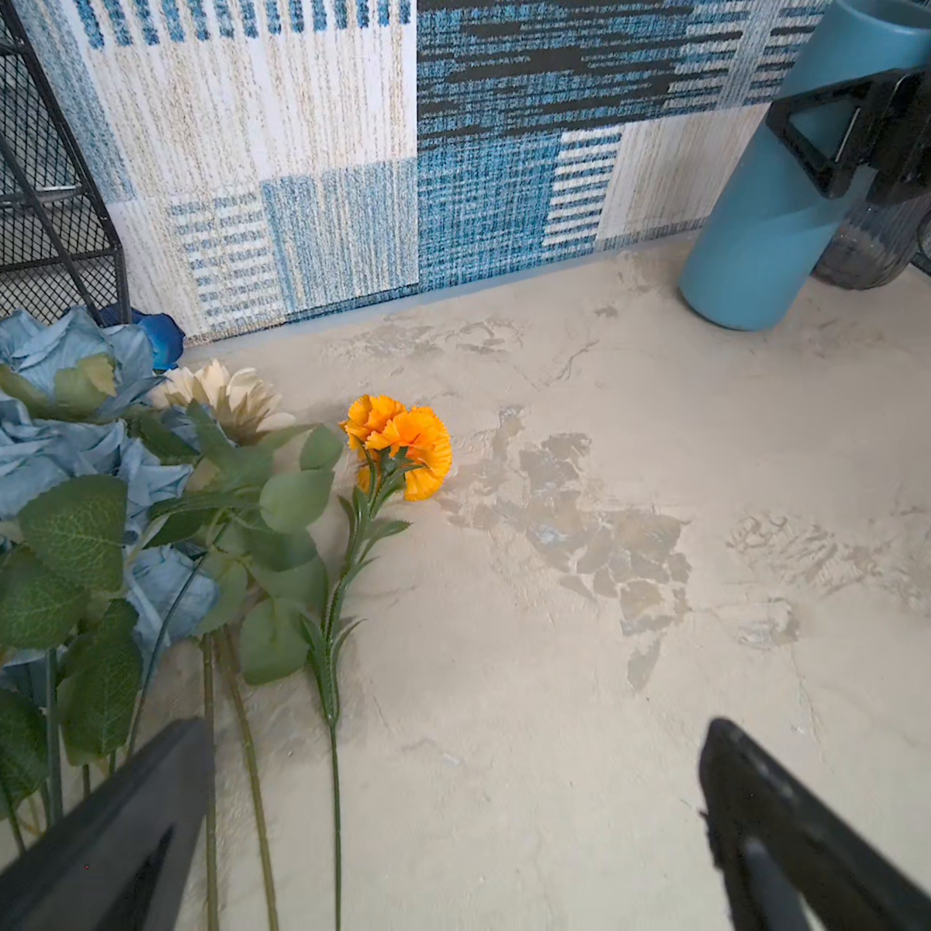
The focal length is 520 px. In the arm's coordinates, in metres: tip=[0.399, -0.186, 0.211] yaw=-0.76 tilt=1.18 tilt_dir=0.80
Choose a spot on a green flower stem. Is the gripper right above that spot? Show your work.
Green flower stem: at (228, 661)
Going straight down, the gripper lands at: (427, 863)
Offset right in the picture ≈ -0.111 m
Offset up in the picture ≈ 0.085 m
Picture right, in the arm's axes = (cos(yaw), sin(yaw)) = (cos(-0.76), sin(-0.76)) = (0.725, -0.689)
Picture up, in the arm's axes = (-sin(yaw), cos(yaw)) = (0.689, 0.725)
Move = offset right · picture right + offset up · picture up = -0.111 · (0.725, -0.689) + 0.085 · (0.689, 0.725) = (-0.022, 0.138) m
Goal = tip + move = (0.399, -0.186) + (-0.022, 0.138) = (0.377, -0.048) m
Length of the move = √((-0.022)² + 0.138²) = 0.140 m
Lined up (within 0.02 m)? 0.140 ≥ 0.02, so no
